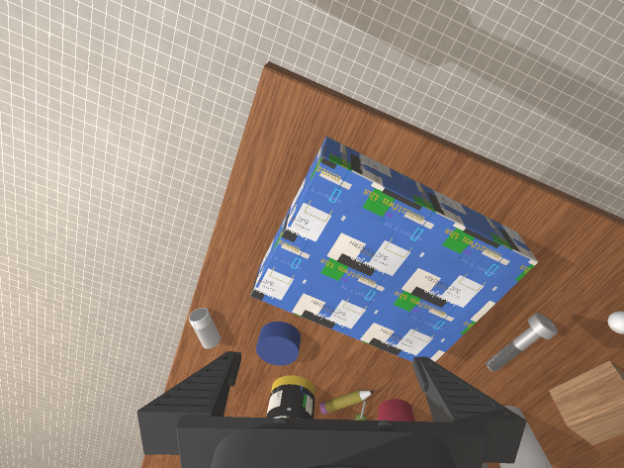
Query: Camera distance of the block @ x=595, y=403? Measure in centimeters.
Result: 47.8
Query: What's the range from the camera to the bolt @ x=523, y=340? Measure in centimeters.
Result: 46.2
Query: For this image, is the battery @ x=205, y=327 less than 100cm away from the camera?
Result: yes
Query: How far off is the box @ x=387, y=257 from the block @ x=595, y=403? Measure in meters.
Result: 0.359
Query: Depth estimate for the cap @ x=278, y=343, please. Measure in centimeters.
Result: 49.0
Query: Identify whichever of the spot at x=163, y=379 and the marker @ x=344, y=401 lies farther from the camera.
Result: spot at x=163, y=379
